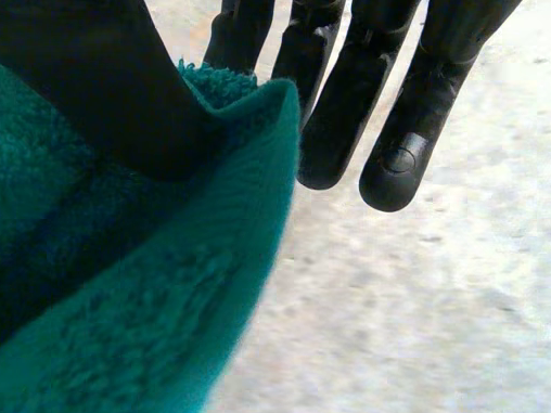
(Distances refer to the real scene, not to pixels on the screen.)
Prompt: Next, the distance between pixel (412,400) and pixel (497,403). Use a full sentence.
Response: The distance from pixel (412,400) to pixel (497,403) is 10.3 centimetres.

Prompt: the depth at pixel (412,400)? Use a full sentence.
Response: The range from the camera to pixel (412,400) is 57.7 centimetres.

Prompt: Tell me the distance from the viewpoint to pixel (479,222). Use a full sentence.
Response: From the viewpoint of this photo, pixel (479,222) is 61.3 centimetres away.

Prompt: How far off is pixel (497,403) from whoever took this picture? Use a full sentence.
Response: The distance between the lens and pixel (497,403) is 56.1 centimetres.

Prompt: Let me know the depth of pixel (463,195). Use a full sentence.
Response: Relative to the camera, pixel (463,195) sits at a depth of 62.5 centimetres.

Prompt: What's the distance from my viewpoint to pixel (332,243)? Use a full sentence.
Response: From the lens, pixel (332,243) is about 64.1 centimetres away.

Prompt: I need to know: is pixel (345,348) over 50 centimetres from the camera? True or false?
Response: true

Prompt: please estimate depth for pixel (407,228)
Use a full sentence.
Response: Pixel (407,228) lies at roughly 62.8 centimetres from the camera.

